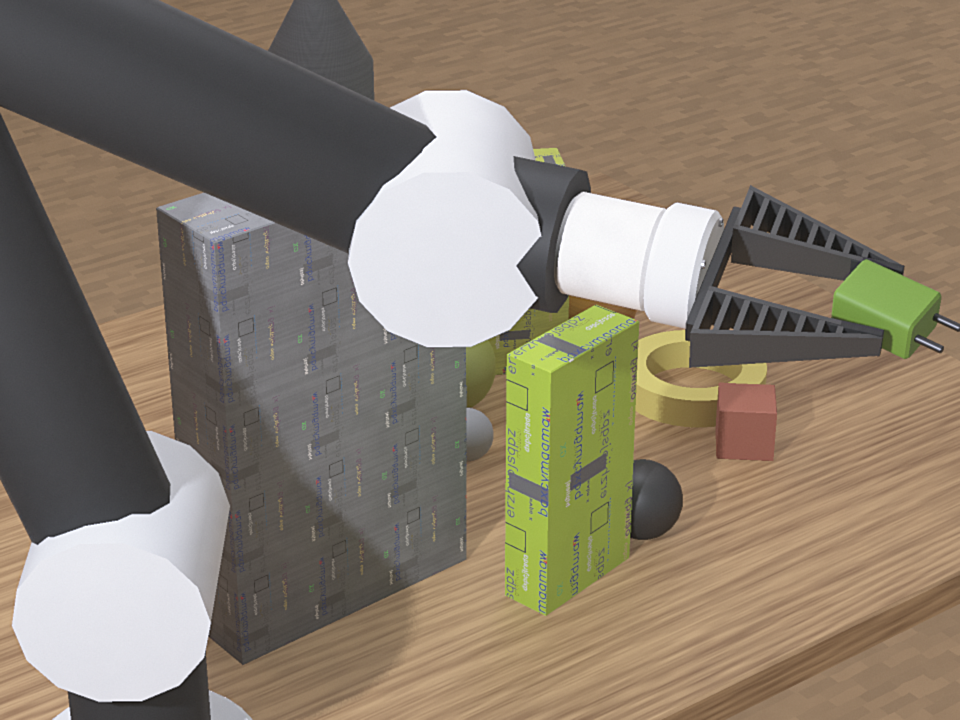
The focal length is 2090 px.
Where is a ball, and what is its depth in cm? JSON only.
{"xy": [654, 500], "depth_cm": 144.0}
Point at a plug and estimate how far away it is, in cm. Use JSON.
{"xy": [891, 308], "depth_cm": 106.8}
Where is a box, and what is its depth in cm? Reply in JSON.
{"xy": [306, 426], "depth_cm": 130.3}
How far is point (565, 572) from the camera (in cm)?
139.5
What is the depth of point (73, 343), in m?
1.064
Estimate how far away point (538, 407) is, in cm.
132.3
